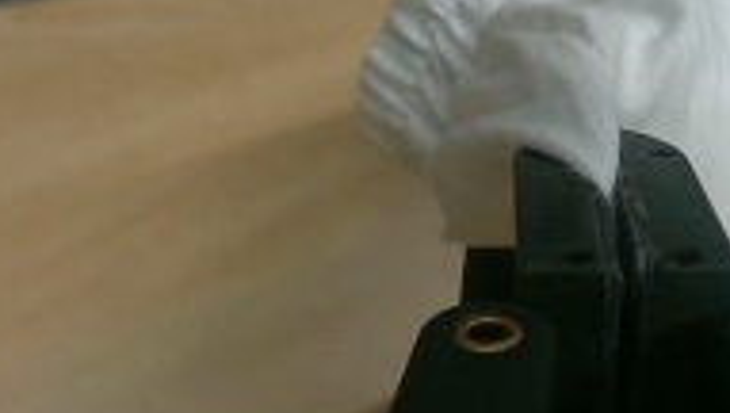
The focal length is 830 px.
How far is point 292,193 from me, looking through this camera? 29.8 cm
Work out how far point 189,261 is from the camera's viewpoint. 28.0 cm
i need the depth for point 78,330 26.5 cm
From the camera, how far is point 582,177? 9.6 cm
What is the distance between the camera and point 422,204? 29.9 cm
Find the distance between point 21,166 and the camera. 29.8 cm
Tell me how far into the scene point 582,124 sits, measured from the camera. 10.5 cm
